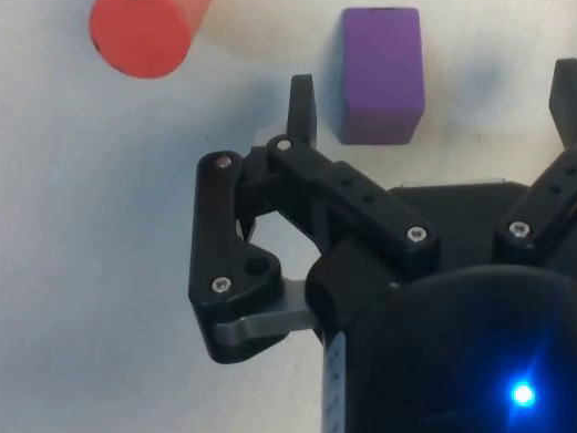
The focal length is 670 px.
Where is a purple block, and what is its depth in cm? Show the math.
Location: (383, 72)
Edge pixels: (381, 8), (381, 144)
Span in the image = 144 - 8 = 136 px
Physical span: about 5.4 cm
Distance = focal length * physical span / span in the image = 670 * 5.4 / 136 = 26.6 cm
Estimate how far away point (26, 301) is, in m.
0.319
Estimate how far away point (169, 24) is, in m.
0.194
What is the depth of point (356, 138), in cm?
27.4
